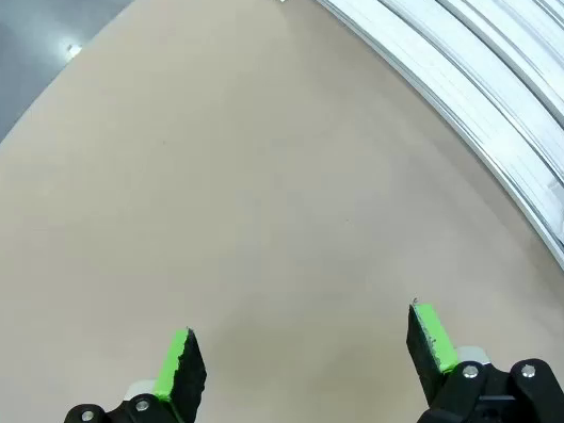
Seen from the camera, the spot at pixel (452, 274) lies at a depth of 231 mm.
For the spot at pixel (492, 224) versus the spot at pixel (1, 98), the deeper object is the spot at pixel (1, 98).
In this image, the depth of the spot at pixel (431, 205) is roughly 238 mm.
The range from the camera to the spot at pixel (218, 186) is 263 mm.
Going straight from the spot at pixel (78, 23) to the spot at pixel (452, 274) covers 1745 mm.
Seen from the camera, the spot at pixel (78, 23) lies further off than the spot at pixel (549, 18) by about 1154 mm.
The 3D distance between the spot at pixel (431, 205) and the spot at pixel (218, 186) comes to 143 mm.
